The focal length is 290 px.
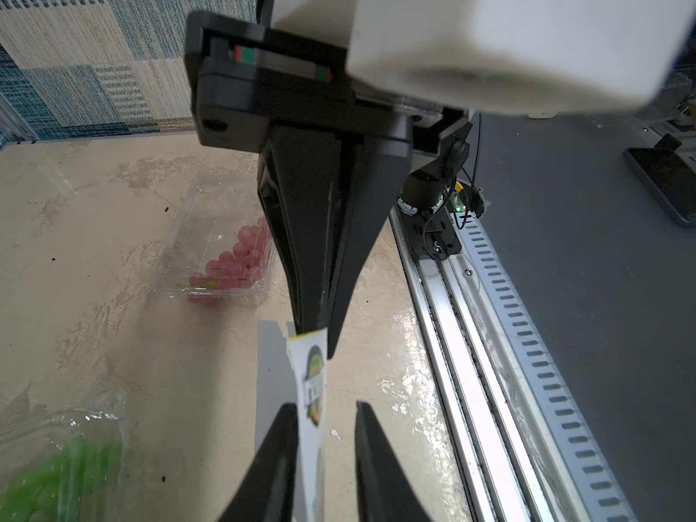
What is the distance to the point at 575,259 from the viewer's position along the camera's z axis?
41.3 cm

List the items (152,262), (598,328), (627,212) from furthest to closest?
(627,212) → (152,262) → (598,328)

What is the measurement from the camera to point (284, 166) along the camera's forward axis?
0.09m

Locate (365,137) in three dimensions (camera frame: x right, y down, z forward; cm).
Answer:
(0.6, -4.1, 10.4)

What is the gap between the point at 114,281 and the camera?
1.204 ft

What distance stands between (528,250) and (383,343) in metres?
0.25

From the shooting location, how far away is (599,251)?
1.382 feet

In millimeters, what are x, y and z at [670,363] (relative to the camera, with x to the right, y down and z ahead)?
(342, 101, 340)

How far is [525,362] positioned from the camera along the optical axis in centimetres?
33.4

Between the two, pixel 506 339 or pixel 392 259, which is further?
pixel 392 259

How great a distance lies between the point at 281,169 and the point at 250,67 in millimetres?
30

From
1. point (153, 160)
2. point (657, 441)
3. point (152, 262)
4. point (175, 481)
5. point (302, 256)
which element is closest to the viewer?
point (302, 256)

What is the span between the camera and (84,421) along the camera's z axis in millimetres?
277

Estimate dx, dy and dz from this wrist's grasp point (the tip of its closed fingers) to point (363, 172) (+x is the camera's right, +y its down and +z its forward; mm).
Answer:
(12, -78, 11)

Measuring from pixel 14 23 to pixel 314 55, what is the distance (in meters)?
0.73

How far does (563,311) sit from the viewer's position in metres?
0.37

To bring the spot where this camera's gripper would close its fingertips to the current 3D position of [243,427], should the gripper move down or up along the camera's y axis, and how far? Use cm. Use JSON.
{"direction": "down", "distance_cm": 10.4}

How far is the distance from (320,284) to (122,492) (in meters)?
0.29

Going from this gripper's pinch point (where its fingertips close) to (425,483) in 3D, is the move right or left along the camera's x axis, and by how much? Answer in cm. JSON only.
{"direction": "right", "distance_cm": 7.4}

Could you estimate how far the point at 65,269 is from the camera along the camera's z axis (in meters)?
0.37

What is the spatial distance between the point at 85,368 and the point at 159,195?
26.3cm

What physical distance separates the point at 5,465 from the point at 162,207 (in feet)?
1.06

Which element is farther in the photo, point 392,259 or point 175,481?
point 392,259

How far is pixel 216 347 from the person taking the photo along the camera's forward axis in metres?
0.33

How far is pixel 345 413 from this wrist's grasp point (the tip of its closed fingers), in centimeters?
22.0

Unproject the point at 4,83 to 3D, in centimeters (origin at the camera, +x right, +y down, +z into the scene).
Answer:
(-66.2, -32.0, 50.7)

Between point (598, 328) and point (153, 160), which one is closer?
point (598, 328)
